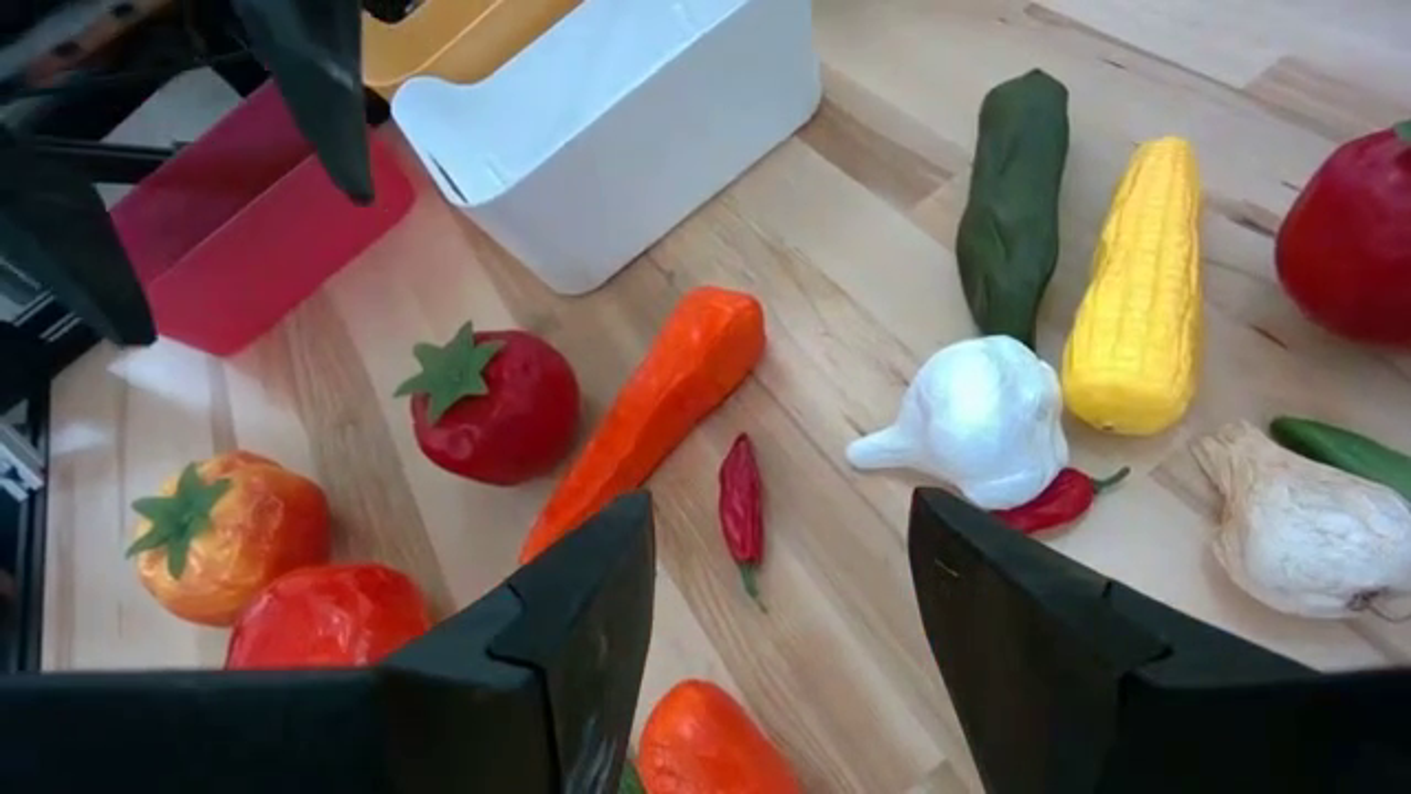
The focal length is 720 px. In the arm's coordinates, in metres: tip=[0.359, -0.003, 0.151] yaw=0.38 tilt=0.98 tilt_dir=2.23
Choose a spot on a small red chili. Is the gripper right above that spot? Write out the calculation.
Small red chili: pixel (1054, 508)
Spot straight below the gripper: (928, 698)
Gap right in the picture ≈ 0.050 m
Gap up in the picture ≈ 0.052 m
Picture right, in the arm's axes = (cos(yaw), sin(yaw)) = (cos(0.38), sin(0.38)) = (0.929, 0.371)
Picture up, in the arm's axes = (-sin(yaw), cos(yaw)) = (-0.371, 0.929)
Move = gap right × picture right + gap up × picture up = 0.050 × (0.929, 0.371) + 0.052 × (-0.371, 0.929) = (0.027, 0.067) m
Goal = tip + move = (0.359, -0.003) + (0.027, 0.067) = (0.386, 0.064) m
Distance to move = √(0.027² + 0.067²) = 0.072 m
Lined up (within 0.02 m)? 0.072 ≥ 0.02, so no
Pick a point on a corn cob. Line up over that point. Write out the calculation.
Corn cob: pixel (1134, 340)
Spot straight below the gripper: (928, 698)
Gap right in the picture ≈ 0.084 m
Gap up in the picture ≈ 0.095 m
Picture right, in the arm's axes = (cos(yaw), sin(yaw)) = (cos(0.38), sin(0.38)) = (0.929, 0.371)
Picture up, in the arm's axes = (-sin(yaw), cos(yaw)) = (-0.371, 0.929)
Move = gap right × picture right + gap up × picture up = 0.084 × (0.929, 0.371) + 0.095 × (-0.371, 0.929) = (0.043, 0.119) m
Goal = tip + move = (0.359, -0.003) + (0.043, 0.119) = (0.402, 0.116) m
Distance to move = √(0.043² + 0.119²) = 0.127 m
Lined up before moving (within 0.02 m)? 0.127 ≥ 0.02, so no
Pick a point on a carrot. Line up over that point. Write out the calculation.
Carrot: pixel (708, 349)
Spot straight below the gripper: (928, 698)
Gap right in the picture ≈ -0.062 m
Gap up in the picture ≈ 0.131 m
Picture right, in the arm's axes = (cos(yaw), sin(yaw)) = (cos(0.38), sin(0.38)) = (0.929, 0.371)
Picture up, in the arm's axes = (-sin(yaw), cos(yaw)) = (-0.371, 0.929)
Move = gap right × picture right + gap up × picture up = -0.062 × (0.929, 0.371) + 0.131 × (-0.371, 0.929) = (-0.106, 0.099) m
Goal = tip + move = (0.359, -0.003) + (-0.106, 0.099) = (0.253, 0.096) m
Distance to move = √((-0.106)² + 0.099²) = 0.145 m
Lined up before moving (within 0.02 m)? 0.145 ≥ 0.02, so no
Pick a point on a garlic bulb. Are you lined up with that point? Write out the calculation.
Garlic bulb: pixel (1315, 526)
Spot straight below the gripper: (928, 698)
Gap right in the picture ≈ 0.109 m
Gap up in the picture ≈ 0.030 m
Picture right, in the arm's axes = (cos(yaw), sin(yaw)) = (cos(0.38), sin(0.38)) = (0.929, 0.371)
Picture up, in the arm's axes = (-sin(yaw), cos(yaw)) = (-0.371, 0.929)
Move = gap right × picture right + gap up × picture up = 0.109 × (0.929, 0.371) + 0.030 × (-0.371, 0.929) = (0.090, 0.068) m
Goal = tip + move = (0.359, -0.003) + (0.090, 0.068) = (0.449, 0.065) m
Distance to move = √(0.090² + 0.068²) = 0.113 m
Lined up (within 0.02 m)? 0.113 ≥ 0.02, so no
